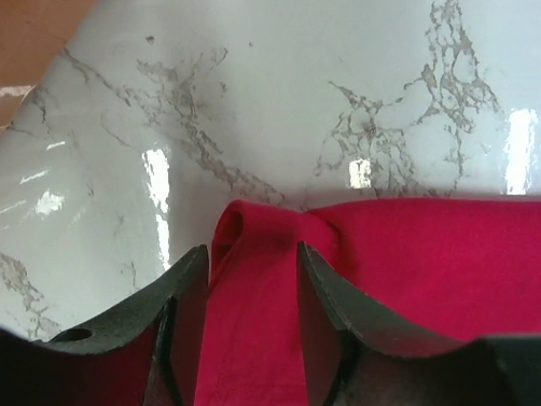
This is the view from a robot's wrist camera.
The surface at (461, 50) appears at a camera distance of 16.3 centimeters.
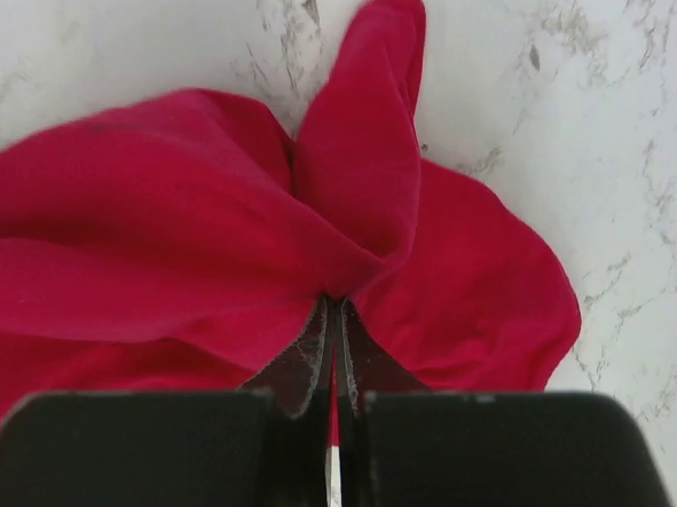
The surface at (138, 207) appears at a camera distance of 20.2 centimeters.
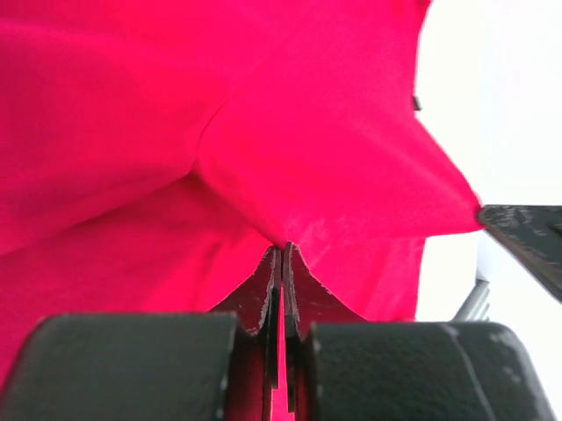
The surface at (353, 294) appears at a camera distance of 26.3 centimeters.
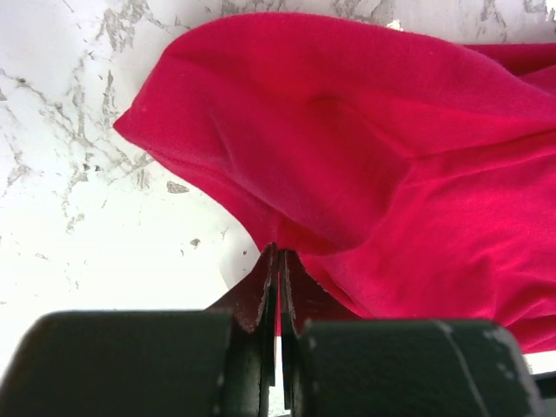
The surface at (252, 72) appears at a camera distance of 13.1 centimeters.
